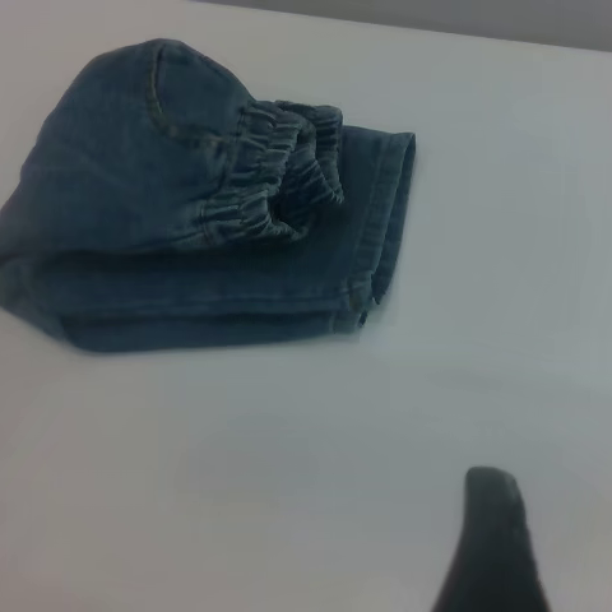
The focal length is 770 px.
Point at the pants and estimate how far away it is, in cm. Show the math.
Pixel: (137, 203)
Edge pixels: (28, 155), (384, 295)
Span in pixels = √((384 − 28)² + (295 − 155)²) = 383 px
Real span ≈ 27.8 cm
Distance from the camera = focal length × real span / span in pixels = 770 × 27.8 / 383 = 55.9 cm
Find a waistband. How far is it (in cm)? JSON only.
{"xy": [263, 174], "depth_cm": 52.5}
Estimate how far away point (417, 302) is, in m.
0.560
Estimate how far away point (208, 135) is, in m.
0.549
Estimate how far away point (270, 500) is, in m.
0.474
